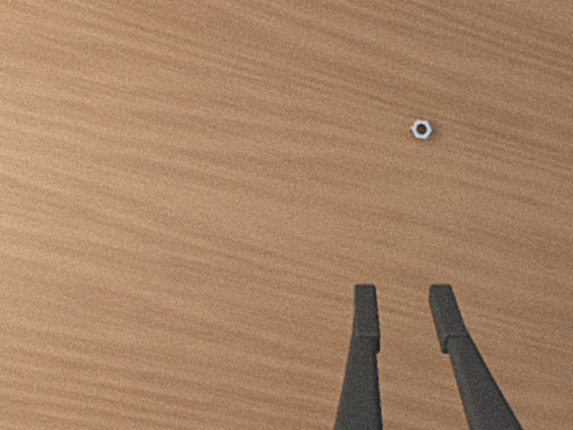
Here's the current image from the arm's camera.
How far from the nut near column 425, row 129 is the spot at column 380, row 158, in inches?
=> Approx. 1.2 in
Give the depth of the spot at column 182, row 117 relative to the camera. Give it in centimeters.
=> Approx. 22.9 cm
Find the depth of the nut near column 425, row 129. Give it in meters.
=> Approx. 0.227 m
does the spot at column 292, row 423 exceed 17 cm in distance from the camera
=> Yes
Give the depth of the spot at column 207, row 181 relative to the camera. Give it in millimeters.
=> Approx. 229 mm
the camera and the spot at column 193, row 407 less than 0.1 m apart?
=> No
